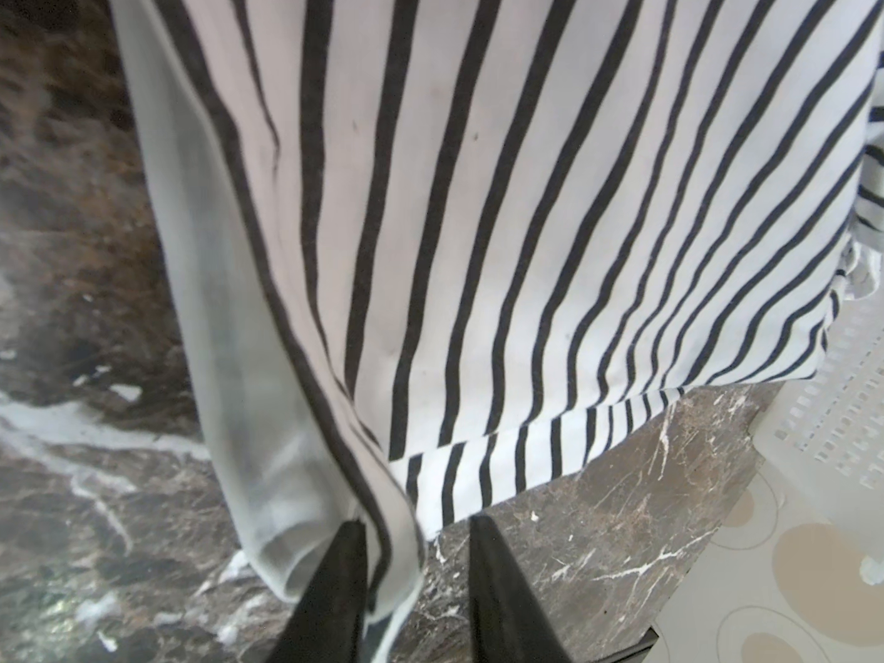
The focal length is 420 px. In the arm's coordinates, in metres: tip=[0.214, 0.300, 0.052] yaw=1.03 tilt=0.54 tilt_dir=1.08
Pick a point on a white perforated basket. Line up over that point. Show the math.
White perforated basket: pixel (876, 434)
Spot straight below the gripper: (354, 436)
Offset right in the picture ~ 0.376 m
Offset up in the picture ~ -0.124 m
Picture right, in the arm's axes = (cos(yaw), sin(yaw)) = (cos(1.03), sin(1.03)) = (0.515, 0.857)
Picture up, in the arm's axes = (-sin(yaw), cos(yaw)) = (-0.857, 0.515)
Move = offset right * picture right + offset up * picture up = 0.376 * (0.515, 0.857) + (-0.124) * (-0.857, 0.515) = (0.300, 0.258) m
Target = tip + move = (0.214, 0.300) + (0.300, 0.258) = (0.514, 0.558) m
Distance to move = sqrt(0.300**2 + 0.258**2) = 0.396 m
Already lined up (within 0.02 m)? 0.396 >= 0.02, so no
